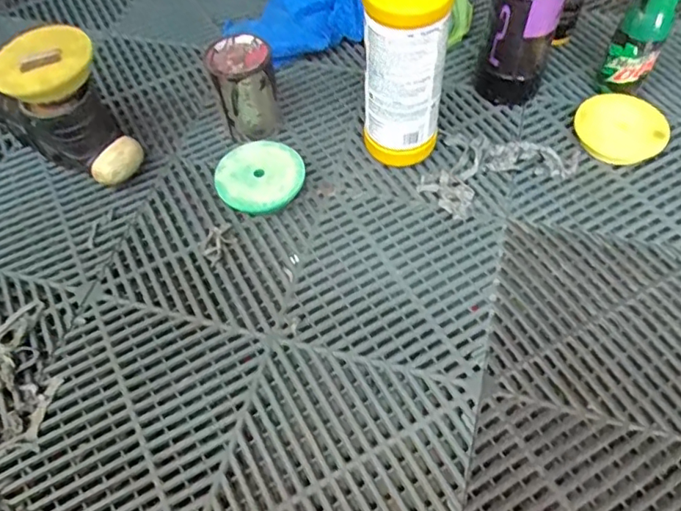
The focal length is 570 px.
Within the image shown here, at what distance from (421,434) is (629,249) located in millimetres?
293

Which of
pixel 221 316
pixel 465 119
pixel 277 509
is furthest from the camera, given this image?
pixel 465 119

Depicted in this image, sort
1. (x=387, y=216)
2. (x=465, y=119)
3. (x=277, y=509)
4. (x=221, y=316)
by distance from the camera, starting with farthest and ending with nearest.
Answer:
1. (x=465, y=119)
2. (x=387, y=216)
3. (x=221, y=316)
4. (x=277, y=509)

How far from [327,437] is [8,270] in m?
0.395

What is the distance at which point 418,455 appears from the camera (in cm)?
48.5

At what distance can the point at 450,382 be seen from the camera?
0.517 meters

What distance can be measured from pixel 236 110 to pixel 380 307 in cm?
27.9

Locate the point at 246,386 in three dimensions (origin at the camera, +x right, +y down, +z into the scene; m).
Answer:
(-0.086, 0.120, 0.524)

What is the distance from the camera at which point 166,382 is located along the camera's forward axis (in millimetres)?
531

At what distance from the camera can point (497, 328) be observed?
1.789ft

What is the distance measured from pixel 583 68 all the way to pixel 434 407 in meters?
0.503

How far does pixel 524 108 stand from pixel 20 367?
62.2 centimetres

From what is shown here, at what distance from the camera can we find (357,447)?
49.2 centimetres

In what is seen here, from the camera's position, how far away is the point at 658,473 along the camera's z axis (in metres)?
0.469

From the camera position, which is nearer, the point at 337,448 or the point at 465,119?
the point at 337,448

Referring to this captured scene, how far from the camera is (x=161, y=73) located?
78.0 centimetres

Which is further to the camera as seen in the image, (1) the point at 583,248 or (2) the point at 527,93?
(2) the point at 527,93

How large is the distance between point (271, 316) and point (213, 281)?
7.9cm

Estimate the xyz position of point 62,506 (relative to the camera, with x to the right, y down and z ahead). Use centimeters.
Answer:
(-22.9, 20.7, 47.2)

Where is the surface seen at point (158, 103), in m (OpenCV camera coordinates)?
(-0.242, -0.203, 0.762)

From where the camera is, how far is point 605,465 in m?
0.472

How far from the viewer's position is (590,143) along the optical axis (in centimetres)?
64.8

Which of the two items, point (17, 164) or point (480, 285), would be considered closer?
point (480, 285)
